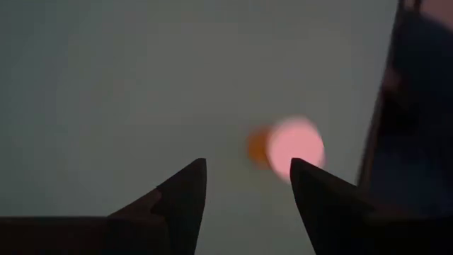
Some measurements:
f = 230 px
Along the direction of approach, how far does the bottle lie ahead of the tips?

7.6 cm

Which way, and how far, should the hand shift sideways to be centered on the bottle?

right: 4.3 cm

